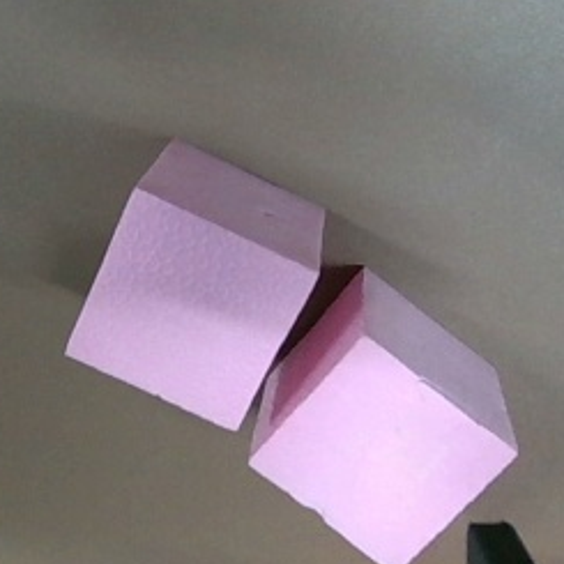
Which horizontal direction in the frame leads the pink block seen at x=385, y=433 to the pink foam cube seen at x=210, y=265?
Left
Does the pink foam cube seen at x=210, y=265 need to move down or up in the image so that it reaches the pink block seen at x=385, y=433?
Down
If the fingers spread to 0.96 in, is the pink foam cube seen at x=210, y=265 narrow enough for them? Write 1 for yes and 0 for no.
0
